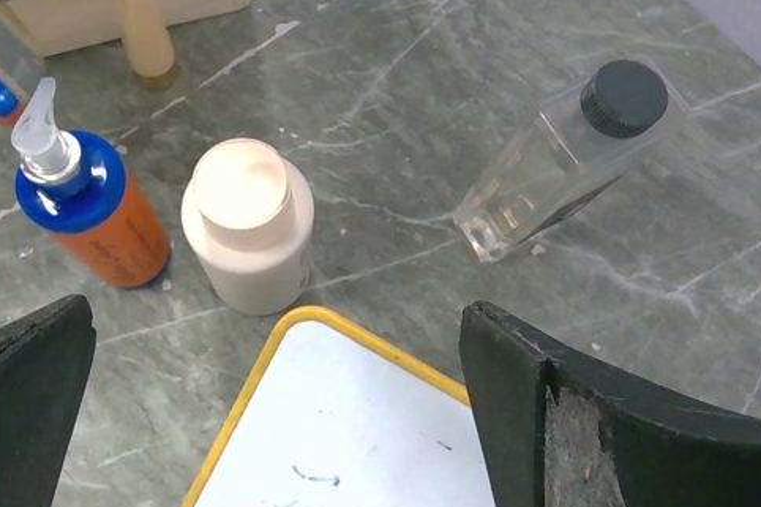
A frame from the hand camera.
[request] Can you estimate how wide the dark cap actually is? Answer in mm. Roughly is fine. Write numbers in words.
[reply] thirty-seven millimetres
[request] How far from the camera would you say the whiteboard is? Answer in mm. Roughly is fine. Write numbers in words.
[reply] three hundred four millimetres
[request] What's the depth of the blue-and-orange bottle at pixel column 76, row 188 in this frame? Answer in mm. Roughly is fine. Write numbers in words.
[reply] three hundred one millimetres
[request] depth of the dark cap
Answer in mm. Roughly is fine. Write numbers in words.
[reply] two hundred eighty-three millimetres
